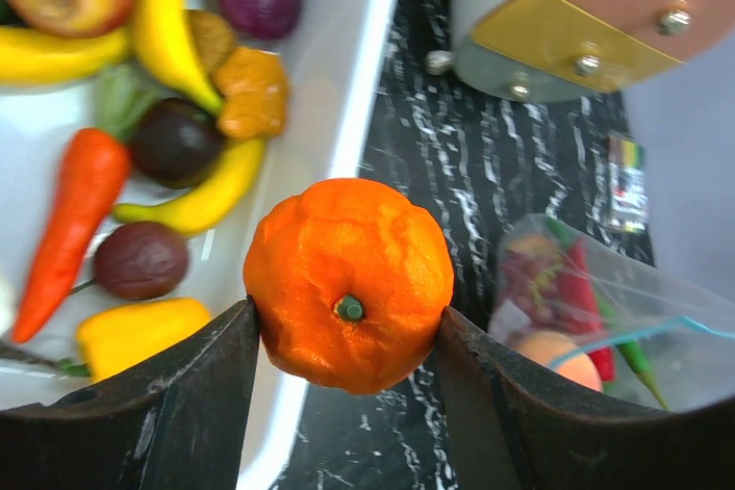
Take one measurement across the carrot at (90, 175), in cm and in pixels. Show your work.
True size ≈ 18.4 cm
Edges: (12, 337), (138, 79)
Size in the image = √((138 − 12)² + (337 − 79)²) = 287 px
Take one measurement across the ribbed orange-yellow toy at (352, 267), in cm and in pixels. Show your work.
True size ≈ 6.3 cm
Edges: (310, 381), (383, 184)
Size in the image = √((383 − 310)² + (381 − 184)²) = 210 px
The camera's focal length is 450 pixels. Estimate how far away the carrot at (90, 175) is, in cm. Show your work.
Depth = focal length × true size ÷ size in the image = 450 × 18.4 ÷ 287 = 28.9 cm
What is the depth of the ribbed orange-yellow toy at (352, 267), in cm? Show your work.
Depth = focal length × true size ÷ size in the image = 450 × 6.3 ÷ 210 = 13.5 cm
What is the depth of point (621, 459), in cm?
4.6
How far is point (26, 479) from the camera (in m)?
0.046
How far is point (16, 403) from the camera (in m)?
0.274
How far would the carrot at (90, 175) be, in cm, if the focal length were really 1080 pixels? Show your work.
Depth = focal length × true size ÷ size in the image = 1080 × 18.4 ÷ 287 = 69.2 cm
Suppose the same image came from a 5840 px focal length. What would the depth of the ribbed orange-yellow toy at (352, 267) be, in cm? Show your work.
Depth = focal length × true size ÷ size in the image = 5840 × 6.3 ÷ 210 = 175.2 cm
